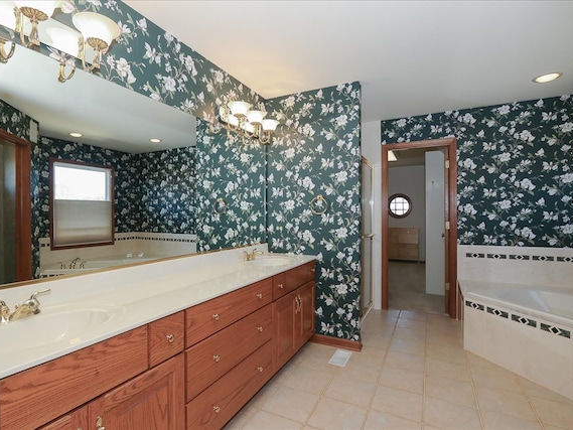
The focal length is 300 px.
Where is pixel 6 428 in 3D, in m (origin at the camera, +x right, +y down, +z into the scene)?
(-0.73, 0.56, 0.77)

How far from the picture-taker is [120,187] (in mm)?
1760

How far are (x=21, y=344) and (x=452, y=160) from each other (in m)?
3.85

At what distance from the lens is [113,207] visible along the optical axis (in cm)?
174

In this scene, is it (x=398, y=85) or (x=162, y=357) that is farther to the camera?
(x=398, y=85)

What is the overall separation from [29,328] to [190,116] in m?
1.59

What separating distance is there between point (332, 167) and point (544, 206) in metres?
2.23

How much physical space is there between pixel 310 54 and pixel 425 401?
8.17ft

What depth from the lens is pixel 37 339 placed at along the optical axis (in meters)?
1.09

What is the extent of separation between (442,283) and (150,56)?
4405 millimetres

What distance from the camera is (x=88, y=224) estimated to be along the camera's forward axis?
161cm

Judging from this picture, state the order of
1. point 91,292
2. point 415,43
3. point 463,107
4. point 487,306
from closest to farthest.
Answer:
point 91,292
point 415,43
point 487,306
point 463,107

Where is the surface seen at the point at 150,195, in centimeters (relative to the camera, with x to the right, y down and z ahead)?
(-88, -12, 191)

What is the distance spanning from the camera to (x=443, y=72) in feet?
8.23

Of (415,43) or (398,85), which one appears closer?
(415,43)

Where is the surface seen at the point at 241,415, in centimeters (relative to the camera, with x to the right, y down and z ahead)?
(-28, 121, 181)

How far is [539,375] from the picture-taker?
2205mm

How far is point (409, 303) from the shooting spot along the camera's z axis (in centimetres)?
405

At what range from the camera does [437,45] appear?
6.92 ft

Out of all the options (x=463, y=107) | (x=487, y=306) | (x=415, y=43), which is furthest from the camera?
(x=463, y=107)

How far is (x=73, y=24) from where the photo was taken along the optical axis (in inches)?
57.8

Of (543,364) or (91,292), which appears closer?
(91,292)

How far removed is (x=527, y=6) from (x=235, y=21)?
5.45ft
